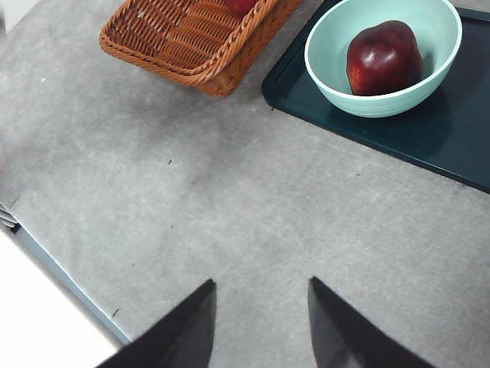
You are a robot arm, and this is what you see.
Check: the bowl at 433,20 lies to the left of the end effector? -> No.
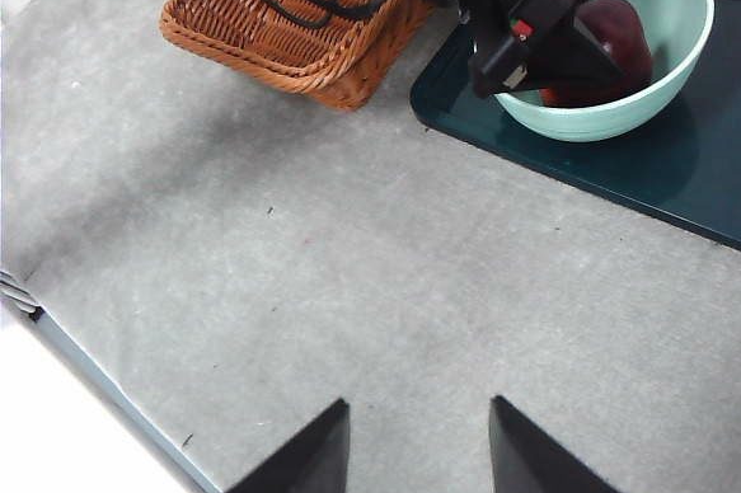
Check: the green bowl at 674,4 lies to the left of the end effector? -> No.
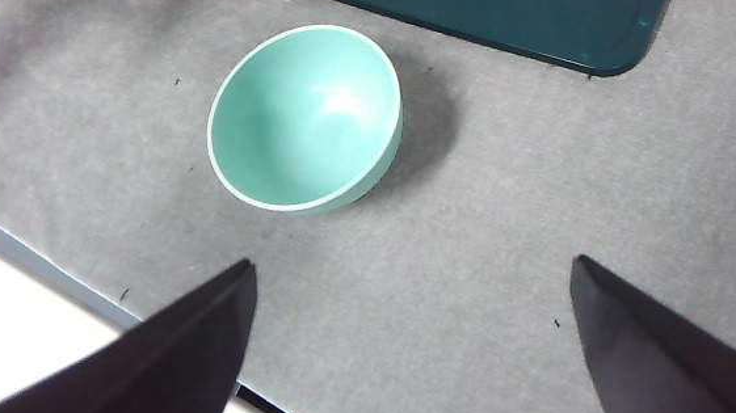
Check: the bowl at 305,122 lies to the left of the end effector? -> Yes.
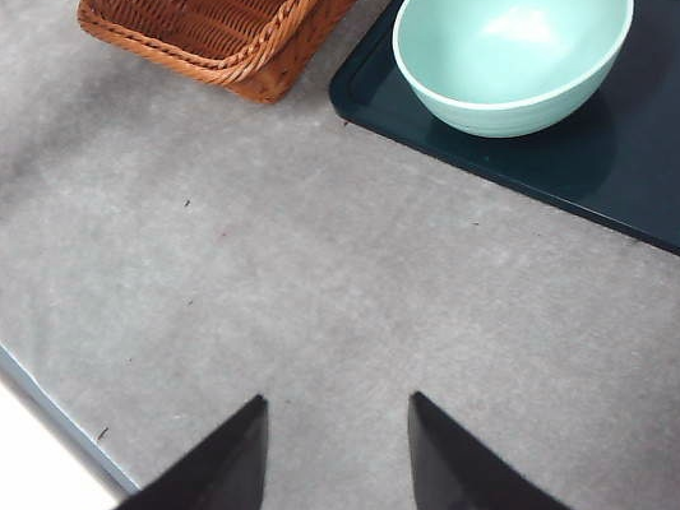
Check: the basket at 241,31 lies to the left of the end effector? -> Yes.
